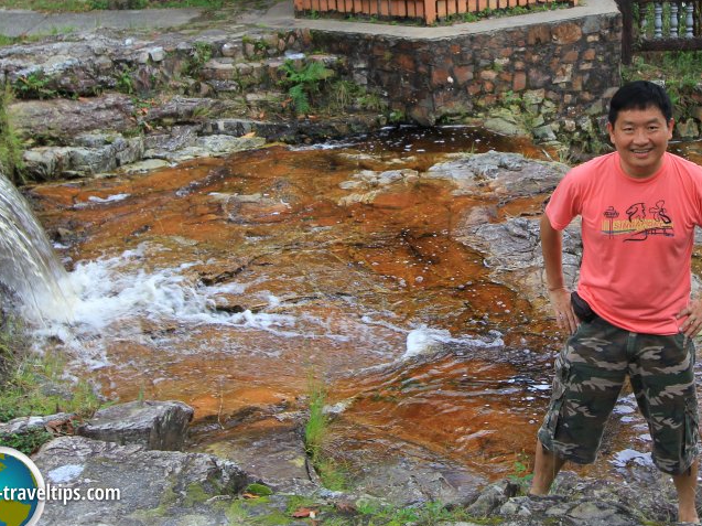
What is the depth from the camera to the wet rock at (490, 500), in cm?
318.4
